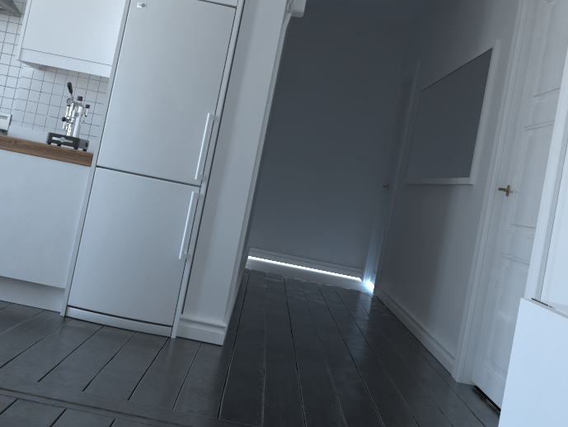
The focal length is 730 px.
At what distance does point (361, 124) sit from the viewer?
28.8 feet

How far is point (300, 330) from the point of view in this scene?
15.9ft

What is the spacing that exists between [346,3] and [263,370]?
5600 millimetres

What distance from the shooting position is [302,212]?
347 inches

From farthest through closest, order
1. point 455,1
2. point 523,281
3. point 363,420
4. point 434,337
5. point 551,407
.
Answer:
point 455,1
point 434,337
point 523,281
point 363,420
point 551,407

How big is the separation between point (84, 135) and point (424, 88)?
3506mm

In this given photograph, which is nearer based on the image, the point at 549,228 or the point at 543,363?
the point at 543,363

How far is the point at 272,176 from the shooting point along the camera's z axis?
878 cm

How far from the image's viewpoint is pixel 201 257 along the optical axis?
3.98 metres

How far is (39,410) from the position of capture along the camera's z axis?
252 cm

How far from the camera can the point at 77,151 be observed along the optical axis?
3873mm

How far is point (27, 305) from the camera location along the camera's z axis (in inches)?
157

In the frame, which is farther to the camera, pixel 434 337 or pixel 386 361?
pixel 434 337

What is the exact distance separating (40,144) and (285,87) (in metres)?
5.18

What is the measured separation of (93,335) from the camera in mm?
3634

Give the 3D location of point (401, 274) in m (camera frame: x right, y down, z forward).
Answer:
(1.03, 0.53, 6.50)

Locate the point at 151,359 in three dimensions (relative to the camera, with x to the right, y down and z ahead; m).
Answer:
(-0.62, 0.67, 3.43)

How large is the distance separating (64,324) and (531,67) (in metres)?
2.93

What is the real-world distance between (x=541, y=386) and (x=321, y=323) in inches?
138

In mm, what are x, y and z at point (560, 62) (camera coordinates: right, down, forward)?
(1421, -777, 3718)

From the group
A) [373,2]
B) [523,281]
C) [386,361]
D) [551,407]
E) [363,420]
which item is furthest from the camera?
[373,2]

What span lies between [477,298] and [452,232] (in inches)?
34.0

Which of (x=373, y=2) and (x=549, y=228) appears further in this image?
(x=373, y=2)
